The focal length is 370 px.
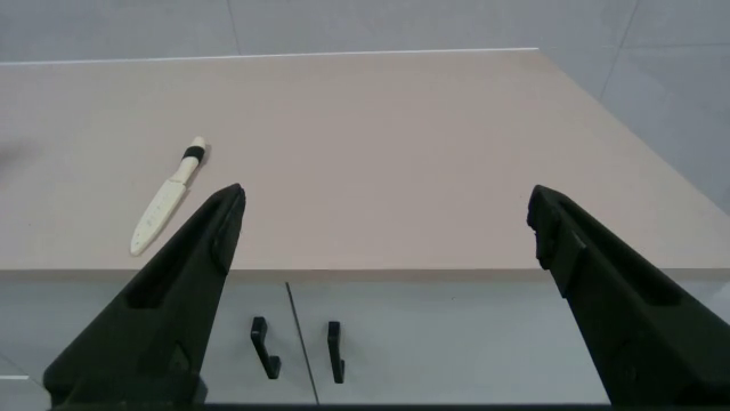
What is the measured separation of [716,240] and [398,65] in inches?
20.83

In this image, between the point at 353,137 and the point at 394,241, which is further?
the point at 353,137

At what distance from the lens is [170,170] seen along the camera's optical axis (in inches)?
17.85

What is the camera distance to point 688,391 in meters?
0.061

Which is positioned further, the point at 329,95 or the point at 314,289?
the point at 329,95

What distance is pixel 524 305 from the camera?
361 millimetres

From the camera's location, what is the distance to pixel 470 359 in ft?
1.414

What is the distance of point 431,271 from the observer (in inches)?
12.96

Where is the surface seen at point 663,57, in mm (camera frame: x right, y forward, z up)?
(658, 793, 321)

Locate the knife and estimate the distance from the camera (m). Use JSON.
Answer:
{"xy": [169, 199], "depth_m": 0.397}

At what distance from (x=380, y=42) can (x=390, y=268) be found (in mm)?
601

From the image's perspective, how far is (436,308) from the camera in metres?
0.367

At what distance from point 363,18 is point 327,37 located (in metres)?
0.082

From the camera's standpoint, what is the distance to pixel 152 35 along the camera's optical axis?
778 mm

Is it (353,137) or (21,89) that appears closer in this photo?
(353,137)

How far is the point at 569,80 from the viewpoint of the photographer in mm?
630

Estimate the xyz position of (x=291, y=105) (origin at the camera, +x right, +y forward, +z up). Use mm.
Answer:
(-107, 578, 156)

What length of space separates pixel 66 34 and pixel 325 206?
780 mm
